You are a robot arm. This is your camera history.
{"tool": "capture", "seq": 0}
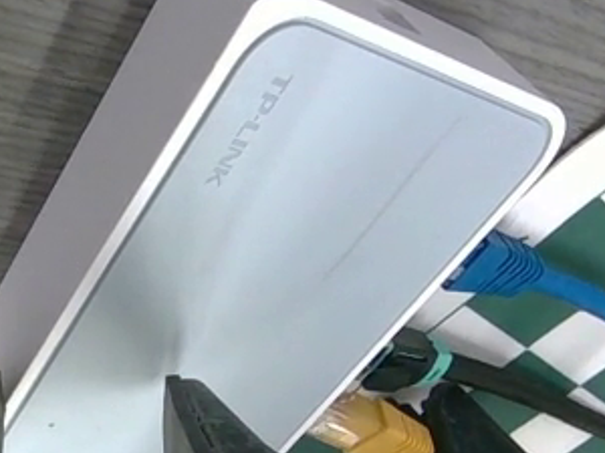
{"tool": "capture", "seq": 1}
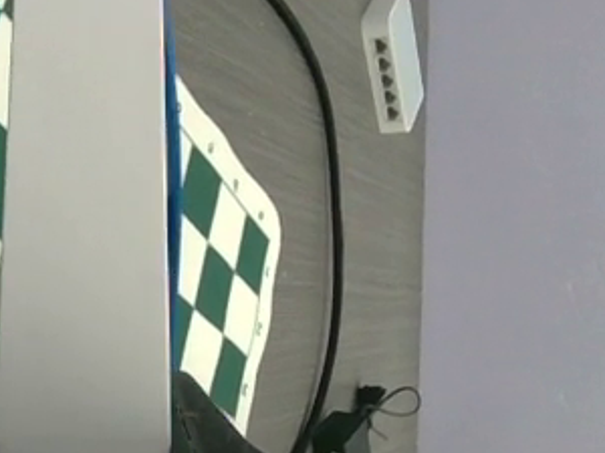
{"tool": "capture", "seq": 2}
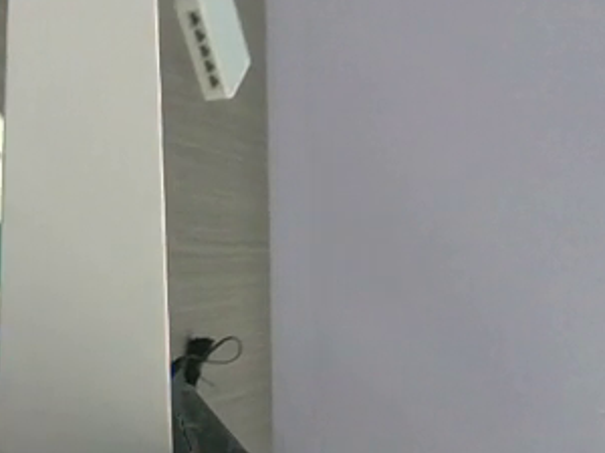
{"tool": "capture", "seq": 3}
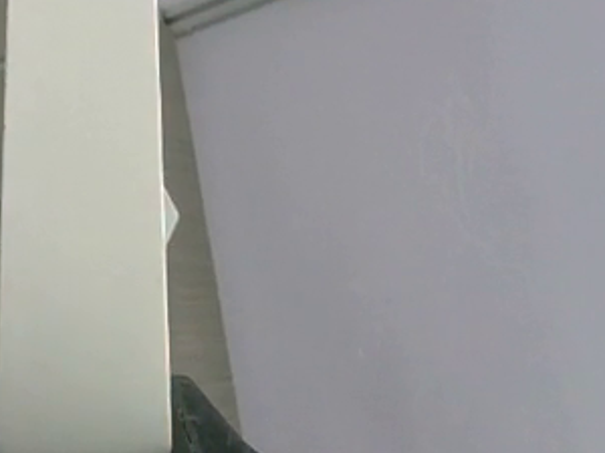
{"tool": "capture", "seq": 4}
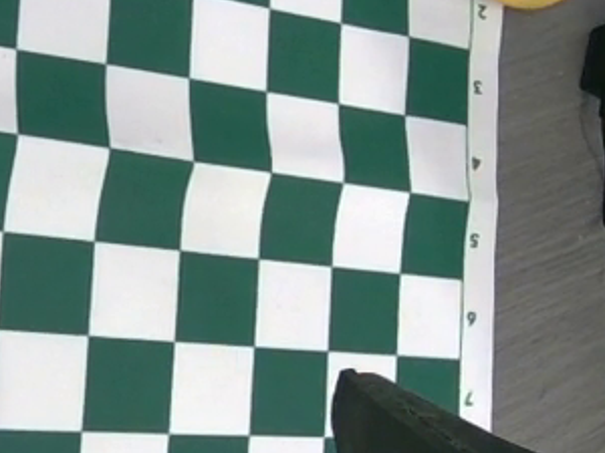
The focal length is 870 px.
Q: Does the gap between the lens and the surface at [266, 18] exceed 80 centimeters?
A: no
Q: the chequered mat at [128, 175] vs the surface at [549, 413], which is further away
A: surface at [549, 413]
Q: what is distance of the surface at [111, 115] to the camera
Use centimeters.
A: 34.2
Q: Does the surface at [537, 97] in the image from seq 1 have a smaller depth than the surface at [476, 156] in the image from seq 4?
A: no
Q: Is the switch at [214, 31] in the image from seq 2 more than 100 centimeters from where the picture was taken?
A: no
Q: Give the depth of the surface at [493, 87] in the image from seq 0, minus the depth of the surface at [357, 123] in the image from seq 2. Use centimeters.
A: -81.1
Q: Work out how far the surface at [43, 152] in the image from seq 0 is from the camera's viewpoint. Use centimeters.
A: 13.8
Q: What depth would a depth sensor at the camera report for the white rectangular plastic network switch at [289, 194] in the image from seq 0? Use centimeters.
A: 13.7
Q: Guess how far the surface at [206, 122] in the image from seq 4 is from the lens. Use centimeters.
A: 36.6
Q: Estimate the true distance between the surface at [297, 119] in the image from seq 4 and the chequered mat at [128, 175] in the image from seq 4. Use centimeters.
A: 8.5
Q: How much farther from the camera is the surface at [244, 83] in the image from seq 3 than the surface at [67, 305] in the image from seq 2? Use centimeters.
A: 91.9
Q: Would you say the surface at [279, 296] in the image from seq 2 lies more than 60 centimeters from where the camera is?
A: yes
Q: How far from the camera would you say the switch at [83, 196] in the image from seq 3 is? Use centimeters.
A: 11.7
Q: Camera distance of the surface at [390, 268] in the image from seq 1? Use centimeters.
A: 80.5
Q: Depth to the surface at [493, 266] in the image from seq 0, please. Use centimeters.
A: 18.9
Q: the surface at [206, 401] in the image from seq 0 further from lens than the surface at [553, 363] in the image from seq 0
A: no
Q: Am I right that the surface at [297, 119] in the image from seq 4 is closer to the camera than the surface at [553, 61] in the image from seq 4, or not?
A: yes
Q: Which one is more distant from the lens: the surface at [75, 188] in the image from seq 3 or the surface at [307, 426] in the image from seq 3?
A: surface at [307, 426] in the image from seq 3
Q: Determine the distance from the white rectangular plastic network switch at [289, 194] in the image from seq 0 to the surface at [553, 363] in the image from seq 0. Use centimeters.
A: 14.4
